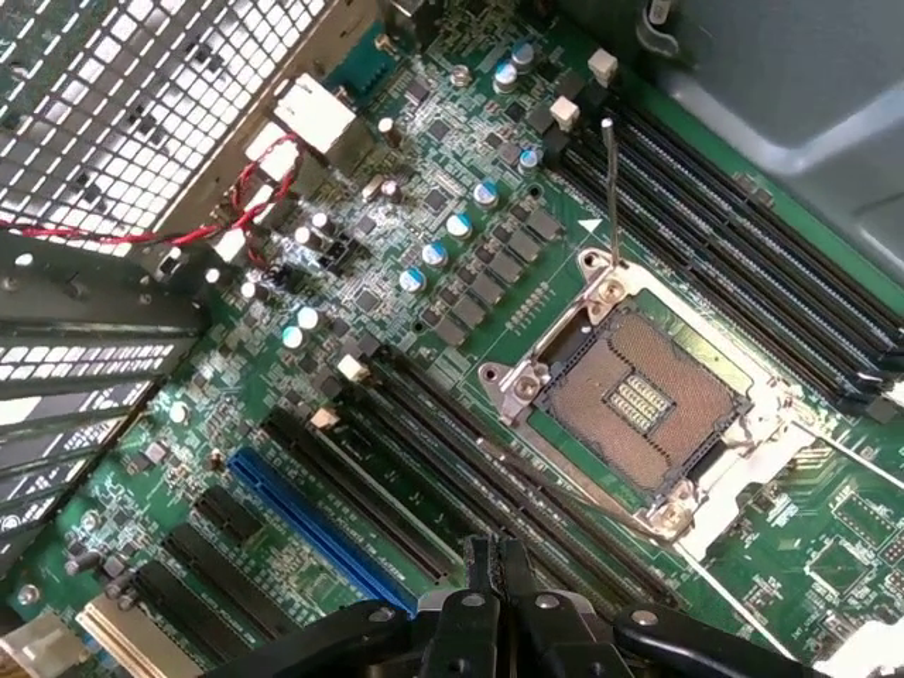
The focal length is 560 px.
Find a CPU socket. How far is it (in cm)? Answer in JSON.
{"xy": [650, 401], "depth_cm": 20.3}
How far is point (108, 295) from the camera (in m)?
0.177
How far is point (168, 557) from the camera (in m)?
0.222
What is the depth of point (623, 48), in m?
0.198
